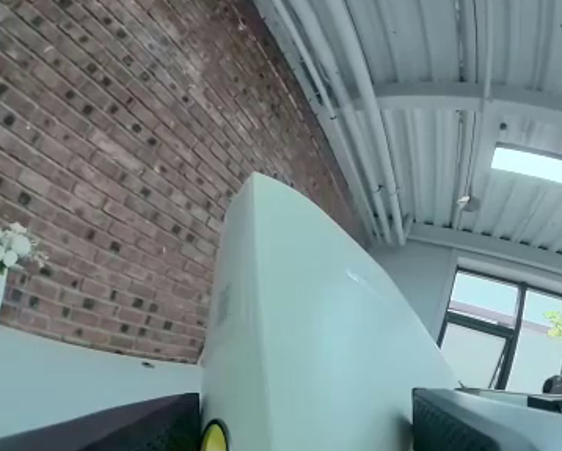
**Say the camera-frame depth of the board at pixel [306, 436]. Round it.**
approx. 6 centimeters

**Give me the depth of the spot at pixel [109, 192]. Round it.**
approx. 82 centimeters

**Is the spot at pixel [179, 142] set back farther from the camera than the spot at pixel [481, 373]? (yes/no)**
no

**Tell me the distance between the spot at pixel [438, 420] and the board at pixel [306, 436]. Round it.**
approx. 6 centimeters

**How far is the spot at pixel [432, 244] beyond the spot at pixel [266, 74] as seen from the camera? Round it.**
approx. 131 centimeters

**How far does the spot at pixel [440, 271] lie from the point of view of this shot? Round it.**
approx. 243 centimeters

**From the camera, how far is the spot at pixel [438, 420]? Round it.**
approx. 6 centimeters

